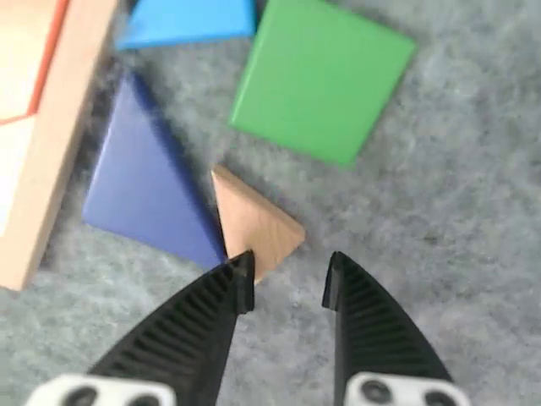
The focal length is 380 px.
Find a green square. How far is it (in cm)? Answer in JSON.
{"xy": [321, 76], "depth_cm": 9.1}
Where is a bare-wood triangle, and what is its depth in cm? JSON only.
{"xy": [258, 231], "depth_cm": 11.3}
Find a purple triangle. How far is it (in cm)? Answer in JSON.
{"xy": [144, 190], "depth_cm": 10.9}
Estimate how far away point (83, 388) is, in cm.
7.1
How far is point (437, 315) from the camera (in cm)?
13.3
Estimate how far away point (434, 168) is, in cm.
10.9
